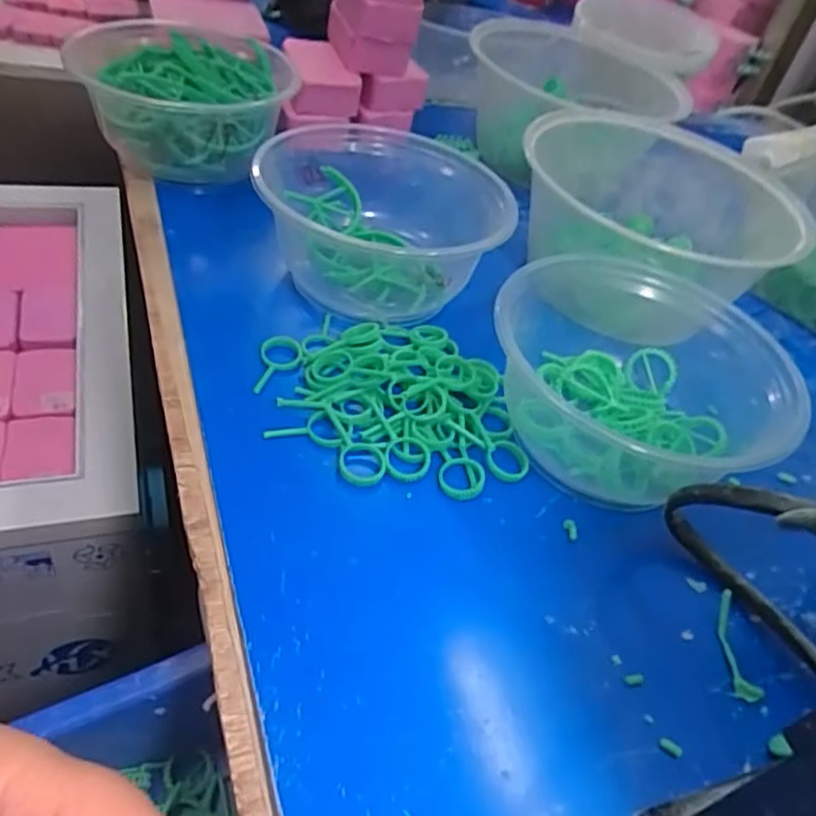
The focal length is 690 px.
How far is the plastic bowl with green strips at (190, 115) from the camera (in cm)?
43.6
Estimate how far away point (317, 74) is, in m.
0.479
